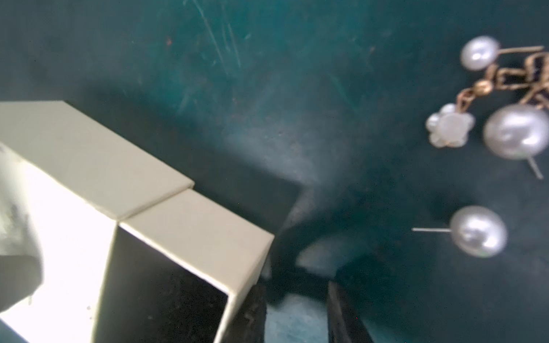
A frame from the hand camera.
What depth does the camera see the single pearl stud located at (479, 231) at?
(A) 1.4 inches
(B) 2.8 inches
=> B
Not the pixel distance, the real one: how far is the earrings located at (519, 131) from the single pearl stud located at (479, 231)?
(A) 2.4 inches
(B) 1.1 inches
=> B
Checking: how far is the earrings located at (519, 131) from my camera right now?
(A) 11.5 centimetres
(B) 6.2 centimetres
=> B
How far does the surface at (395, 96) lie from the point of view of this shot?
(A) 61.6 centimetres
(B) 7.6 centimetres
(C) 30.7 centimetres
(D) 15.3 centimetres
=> B
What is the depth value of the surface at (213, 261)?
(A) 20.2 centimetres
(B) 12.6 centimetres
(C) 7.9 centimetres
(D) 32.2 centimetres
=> C
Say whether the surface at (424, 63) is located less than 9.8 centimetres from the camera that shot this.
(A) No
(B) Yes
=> B
